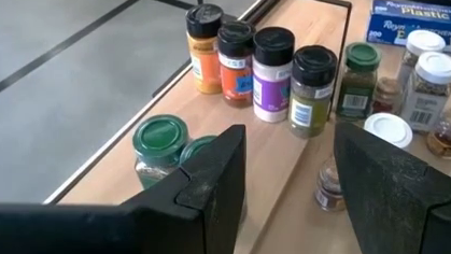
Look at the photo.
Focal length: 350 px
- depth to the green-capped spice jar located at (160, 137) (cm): 28
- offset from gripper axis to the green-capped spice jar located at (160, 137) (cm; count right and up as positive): (-9, -8)
